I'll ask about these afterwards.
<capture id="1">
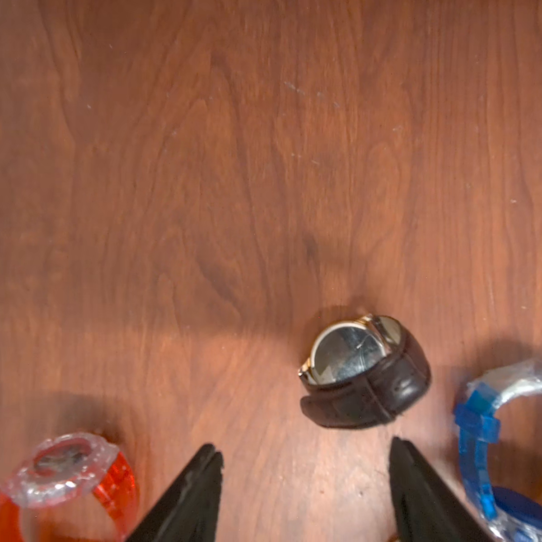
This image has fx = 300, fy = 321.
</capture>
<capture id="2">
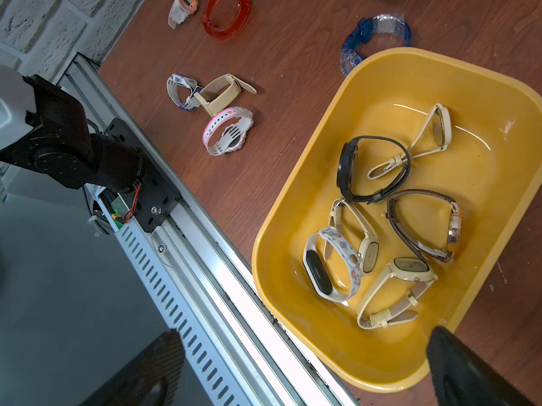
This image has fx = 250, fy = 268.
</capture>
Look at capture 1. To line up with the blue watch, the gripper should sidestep right.
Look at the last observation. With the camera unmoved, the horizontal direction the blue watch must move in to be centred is left.
